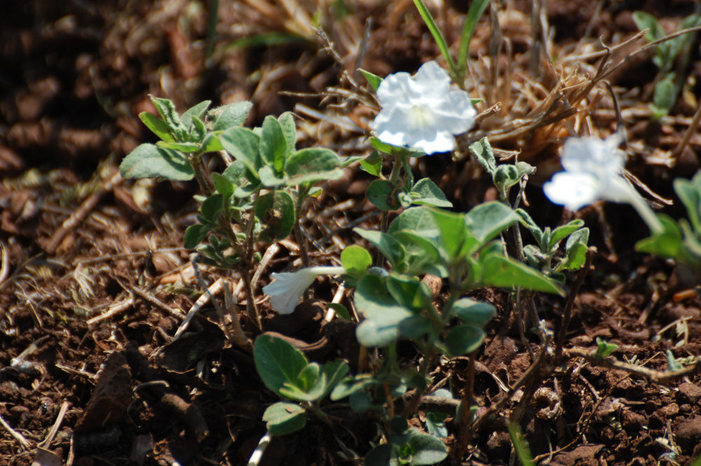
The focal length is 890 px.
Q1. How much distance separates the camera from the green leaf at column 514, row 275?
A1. approximately 20.6 cm

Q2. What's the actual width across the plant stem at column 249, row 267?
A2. approximately 0.2 cm

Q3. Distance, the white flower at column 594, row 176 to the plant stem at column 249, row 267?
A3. approximately 10.6 cm

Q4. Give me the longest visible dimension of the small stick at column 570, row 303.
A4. approximately 3.1 cm

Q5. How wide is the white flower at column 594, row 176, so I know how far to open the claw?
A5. approximately 2.7 cm

